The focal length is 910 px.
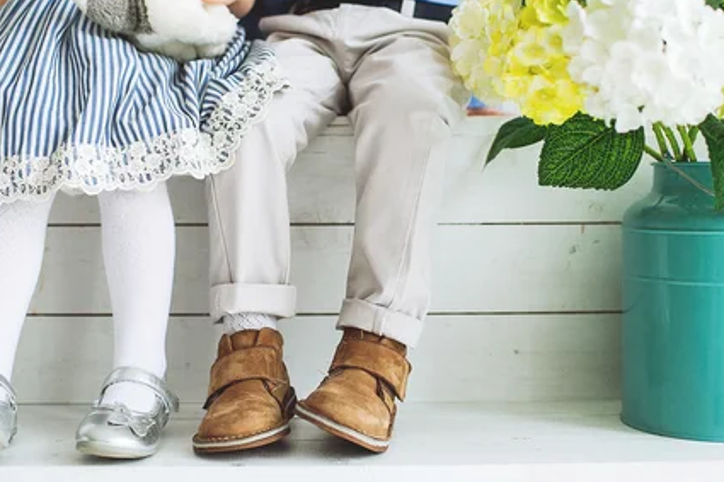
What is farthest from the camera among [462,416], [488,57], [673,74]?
[462,416]

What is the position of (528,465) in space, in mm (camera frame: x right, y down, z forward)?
(156, 210, 861)

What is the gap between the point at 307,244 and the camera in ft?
3.74

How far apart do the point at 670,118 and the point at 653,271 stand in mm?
257

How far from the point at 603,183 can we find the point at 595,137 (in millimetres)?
47

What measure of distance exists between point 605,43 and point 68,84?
57 centimetres

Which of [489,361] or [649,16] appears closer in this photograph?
[649,16]

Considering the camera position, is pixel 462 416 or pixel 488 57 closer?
pixel 488 57

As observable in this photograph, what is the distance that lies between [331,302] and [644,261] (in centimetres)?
38

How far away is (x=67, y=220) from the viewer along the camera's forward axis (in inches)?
44.5

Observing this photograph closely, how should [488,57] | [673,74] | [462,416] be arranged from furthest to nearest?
1. [462,416]
2. [488,57]
3. [673,74]

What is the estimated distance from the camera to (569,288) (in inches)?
45.4

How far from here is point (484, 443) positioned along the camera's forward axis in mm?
947

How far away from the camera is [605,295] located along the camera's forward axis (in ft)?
3.80

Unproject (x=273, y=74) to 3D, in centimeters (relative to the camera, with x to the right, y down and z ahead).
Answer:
(-10, -19, 104)

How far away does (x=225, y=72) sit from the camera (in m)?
1.06

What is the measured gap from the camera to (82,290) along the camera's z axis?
3.73 feet

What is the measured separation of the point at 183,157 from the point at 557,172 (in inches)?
15.2

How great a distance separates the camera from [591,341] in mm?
1164

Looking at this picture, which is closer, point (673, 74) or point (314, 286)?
point (673, 74)

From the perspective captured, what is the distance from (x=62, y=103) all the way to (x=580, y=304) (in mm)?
667

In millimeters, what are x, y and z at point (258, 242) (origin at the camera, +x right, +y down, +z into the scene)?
(-113, 2, 988)

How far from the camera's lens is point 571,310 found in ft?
3.80
